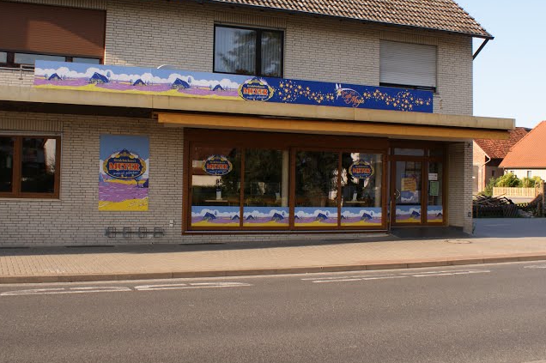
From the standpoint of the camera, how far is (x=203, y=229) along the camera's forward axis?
1735cm

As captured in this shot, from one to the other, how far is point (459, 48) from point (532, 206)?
1882 centimetres

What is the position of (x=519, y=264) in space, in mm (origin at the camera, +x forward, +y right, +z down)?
(15181, 5175, 1741)

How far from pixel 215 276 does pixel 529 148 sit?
55.6m

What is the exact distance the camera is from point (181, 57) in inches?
679

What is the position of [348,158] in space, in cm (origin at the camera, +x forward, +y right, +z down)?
(1896, 201, -62)

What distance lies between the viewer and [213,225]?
17448mm

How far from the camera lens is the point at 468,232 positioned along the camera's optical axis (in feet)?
67.6

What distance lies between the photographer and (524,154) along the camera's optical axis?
62.3 meters

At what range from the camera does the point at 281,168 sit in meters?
18.2

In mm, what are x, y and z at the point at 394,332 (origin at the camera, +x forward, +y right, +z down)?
(8243, 1382, 1716)

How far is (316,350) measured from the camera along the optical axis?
7.34 metres

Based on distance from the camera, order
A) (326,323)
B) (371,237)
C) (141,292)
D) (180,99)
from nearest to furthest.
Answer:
(326,323), (141,292), (180,99), (371,237)

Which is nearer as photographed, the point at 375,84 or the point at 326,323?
the point at 326,323

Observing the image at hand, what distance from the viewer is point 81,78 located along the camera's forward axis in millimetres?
15337

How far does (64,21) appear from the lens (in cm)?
1617

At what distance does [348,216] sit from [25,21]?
9324 millimetres

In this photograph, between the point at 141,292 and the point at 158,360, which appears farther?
the point at 141,292

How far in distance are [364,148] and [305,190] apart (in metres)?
2.00

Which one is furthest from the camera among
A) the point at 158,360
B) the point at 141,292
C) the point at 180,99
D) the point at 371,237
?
the point at 371,237

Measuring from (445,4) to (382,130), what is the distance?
216 inches

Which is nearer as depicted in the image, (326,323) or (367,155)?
(326,323)

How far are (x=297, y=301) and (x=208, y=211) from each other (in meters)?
7.53
